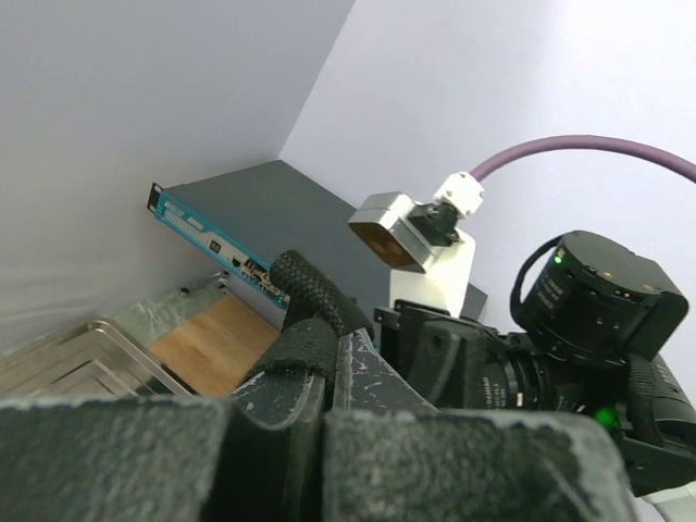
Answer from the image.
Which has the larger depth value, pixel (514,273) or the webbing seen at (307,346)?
pixel (514,273)
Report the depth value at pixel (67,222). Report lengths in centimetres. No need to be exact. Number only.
60
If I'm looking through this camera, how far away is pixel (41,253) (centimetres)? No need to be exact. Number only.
61
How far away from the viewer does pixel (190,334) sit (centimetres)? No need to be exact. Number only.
84
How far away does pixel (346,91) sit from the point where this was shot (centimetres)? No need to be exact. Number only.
79
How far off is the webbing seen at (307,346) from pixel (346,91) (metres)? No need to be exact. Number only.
0.74
